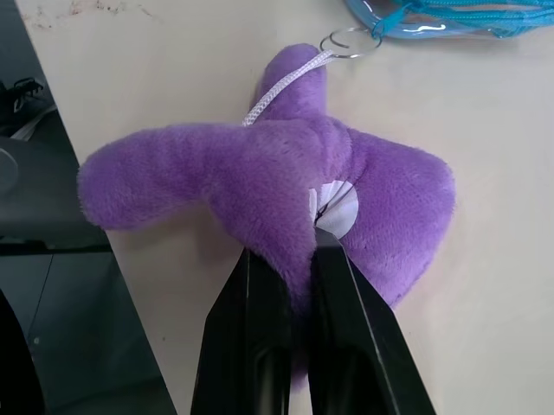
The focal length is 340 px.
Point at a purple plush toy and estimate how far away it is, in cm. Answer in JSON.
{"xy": [281, 176], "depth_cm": 7.3}
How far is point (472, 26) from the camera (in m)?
0.137
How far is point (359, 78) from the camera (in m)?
0.148
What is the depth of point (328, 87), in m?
0.147
